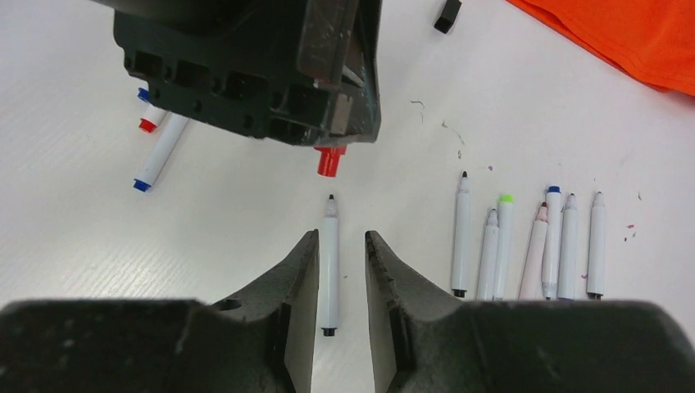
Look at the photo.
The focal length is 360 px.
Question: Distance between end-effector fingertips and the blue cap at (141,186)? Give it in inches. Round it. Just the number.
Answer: 5

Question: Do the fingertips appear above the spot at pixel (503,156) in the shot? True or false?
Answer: false

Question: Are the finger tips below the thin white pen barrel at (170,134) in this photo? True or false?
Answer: true

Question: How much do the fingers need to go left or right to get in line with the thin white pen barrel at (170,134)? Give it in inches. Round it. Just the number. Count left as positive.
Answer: +4

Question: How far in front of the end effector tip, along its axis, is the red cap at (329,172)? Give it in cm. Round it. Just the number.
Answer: 3

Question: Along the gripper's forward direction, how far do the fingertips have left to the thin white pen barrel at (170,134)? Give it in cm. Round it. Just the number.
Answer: 9

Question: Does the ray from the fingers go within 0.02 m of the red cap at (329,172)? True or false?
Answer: true

